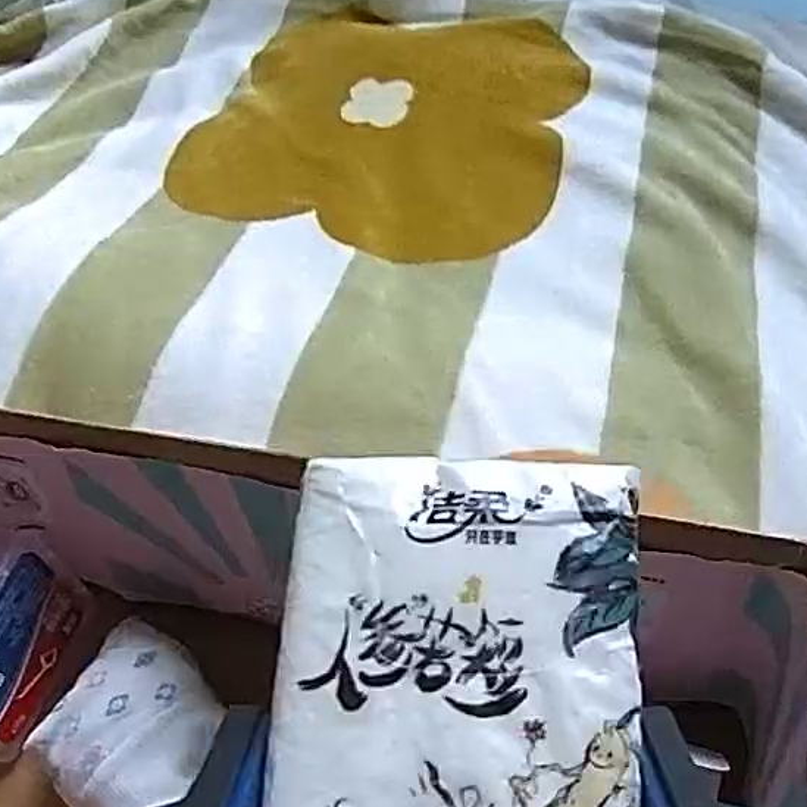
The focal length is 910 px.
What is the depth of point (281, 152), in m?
0.51
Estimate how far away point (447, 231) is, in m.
0.44
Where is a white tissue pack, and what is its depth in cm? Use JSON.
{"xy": [453, 707], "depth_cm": 10.6}
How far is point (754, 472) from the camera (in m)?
0.35
